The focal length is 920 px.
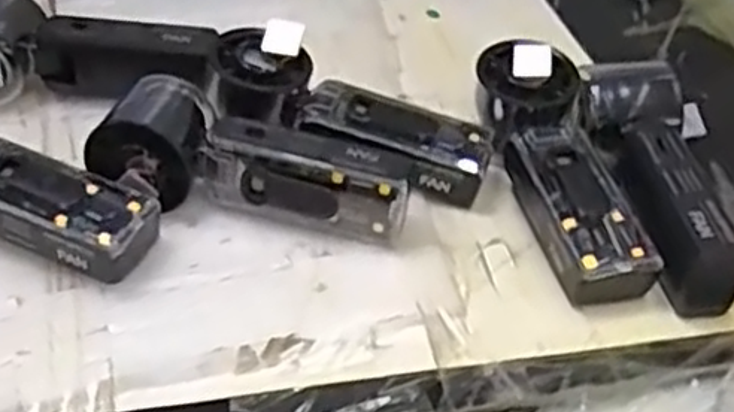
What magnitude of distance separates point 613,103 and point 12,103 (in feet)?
1.183

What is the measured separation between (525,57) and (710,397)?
210 millimetres

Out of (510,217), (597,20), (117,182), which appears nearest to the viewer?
(117,182)

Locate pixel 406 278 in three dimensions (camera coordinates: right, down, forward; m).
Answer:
(0.020, 0.036, 0.467)

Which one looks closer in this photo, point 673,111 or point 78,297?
point 78,297

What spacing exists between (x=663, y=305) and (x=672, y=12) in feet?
1.102

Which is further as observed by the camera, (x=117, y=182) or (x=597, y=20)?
(x=597, y=20)

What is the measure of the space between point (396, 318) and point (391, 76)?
0.747 feet

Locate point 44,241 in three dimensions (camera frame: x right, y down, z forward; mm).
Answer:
(-155, 17, 439)

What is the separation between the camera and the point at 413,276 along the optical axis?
1.536ft

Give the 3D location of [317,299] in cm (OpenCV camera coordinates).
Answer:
(-2.4, 4.5, 44.8)

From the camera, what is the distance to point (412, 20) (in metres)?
0.692

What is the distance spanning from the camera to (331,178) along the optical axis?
46.6 centimetres

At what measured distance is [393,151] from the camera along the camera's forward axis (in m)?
0.488

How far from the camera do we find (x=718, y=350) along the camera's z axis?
451mm

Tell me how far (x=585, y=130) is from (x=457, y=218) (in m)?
0.090

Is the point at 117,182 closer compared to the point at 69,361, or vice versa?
the point at 69,361

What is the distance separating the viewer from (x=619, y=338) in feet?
1.485

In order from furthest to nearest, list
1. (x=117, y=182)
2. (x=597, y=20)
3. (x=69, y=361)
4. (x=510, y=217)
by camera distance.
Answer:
1. (x=597, y=20)
2. (x=510, y=217)
3. (x=117, y=182)
4. (x=69, y=361)

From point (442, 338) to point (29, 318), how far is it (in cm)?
19.5

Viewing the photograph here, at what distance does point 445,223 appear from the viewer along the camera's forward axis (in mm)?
505

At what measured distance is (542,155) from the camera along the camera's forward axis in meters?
0.501

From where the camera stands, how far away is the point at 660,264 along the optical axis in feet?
1.473
